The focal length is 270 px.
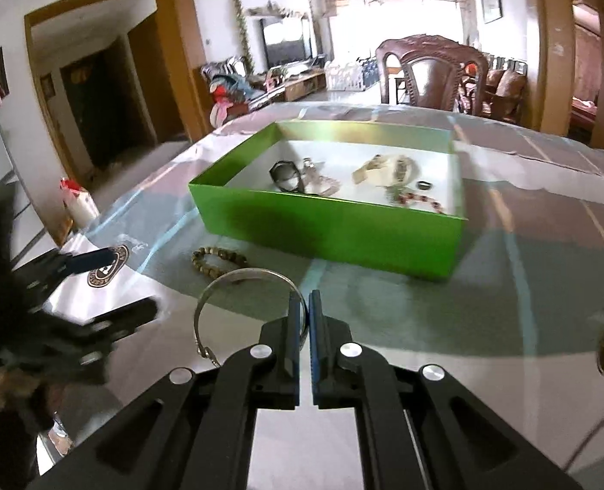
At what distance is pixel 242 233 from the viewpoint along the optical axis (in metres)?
0.286

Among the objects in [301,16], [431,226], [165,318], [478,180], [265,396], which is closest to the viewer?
[265,396]

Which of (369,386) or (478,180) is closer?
(369,386)

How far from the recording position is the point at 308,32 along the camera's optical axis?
4.107 metres

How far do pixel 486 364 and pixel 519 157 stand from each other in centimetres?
41.8

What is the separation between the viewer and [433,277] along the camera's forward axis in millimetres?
213

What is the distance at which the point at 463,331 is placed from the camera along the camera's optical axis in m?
0.176

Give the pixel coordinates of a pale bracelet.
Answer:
(388, 169)

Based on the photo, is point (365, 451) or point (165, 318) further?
point (165, 318)

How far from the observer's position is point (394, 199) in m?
0.307

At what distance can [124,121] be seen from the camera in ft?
11.293

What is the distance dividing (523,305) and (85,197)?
8.633 ft

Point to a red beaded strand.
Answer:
(421, 201)

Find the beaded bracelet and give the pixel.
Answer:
(219,259)

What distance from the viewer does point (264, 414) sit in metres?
0.158

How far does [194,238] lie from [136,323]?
18.3 centimetres

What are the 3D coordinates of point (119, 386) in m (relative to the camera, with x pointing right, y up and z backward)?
(-0.166, -0.132, -0.174)

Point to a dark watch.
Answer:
(285, 175)

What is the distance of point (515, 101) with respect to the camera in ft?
5.065

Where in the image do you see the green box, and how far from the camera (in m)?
(330,227), 0.223 m

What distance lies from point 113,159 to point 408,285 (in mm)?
4898

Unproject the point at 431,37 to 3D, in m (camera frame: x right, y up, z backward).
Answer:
(0.480, 0.760, -0.662)

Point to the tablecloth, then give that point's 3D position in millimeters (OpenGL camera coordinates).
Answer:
[524,295], at (207, -51, -180)
